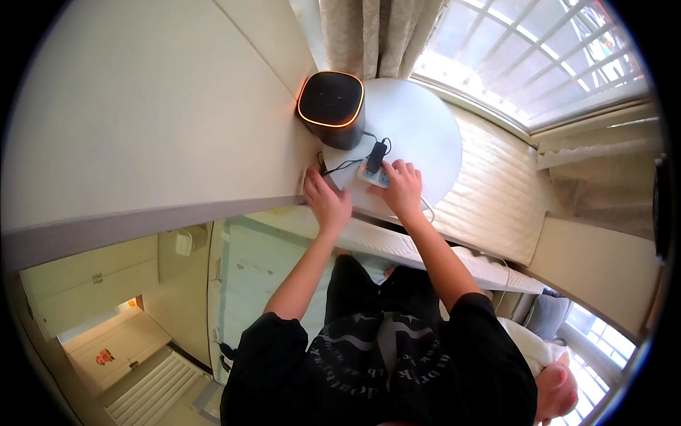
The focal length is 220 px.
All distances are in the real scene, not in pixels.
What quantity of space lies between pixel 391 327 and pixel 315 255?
0.223 metres

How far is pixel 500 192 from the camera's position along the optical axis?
0.789 m

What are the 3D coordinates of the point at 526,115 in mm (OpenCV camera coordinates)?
(993, -481, 722)

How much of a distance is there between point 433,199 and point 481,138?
52.0 cm

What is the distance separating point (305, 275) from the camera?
0.448 meters

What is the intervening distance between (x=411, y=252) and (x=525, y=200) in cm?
75.1

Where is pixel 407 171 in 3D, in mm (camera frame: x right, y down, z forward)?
(170, -86, 486)

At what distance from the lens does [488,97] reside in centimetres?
78.5

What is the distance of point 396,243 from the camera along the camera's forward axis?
608 mm

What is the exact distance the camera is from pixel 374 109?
1.760ft

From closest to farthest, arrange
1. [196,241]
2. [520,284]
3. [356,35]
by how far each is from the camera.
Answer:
1. [356,35]
2. [520,284]
3. [196,241]

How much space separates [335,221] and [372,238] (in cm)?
15.2

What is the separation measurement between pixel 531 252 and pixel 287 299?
1.172 m

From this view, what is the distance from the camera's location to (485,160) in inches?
30.89

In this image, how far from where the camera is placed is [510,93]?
702 mm

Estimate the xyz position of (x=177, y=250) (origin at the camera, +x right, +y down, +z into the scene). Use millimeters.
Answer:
(-1479, 400, 1658)

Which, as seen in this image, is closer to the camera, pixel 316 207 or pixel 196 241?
pixel 316 207

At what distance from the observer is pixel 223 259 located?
143.9 cm

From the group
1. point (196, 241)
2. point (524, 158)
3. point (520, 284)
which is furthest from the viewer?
point (196, 241)

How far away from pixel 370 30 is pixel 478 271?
77.0cm

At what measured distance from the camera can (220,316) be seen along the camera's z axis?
147.2 cm

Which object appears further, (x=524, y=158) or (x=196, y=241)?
(x=196, y=241)

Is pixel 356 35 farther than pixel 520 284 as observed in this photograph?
No
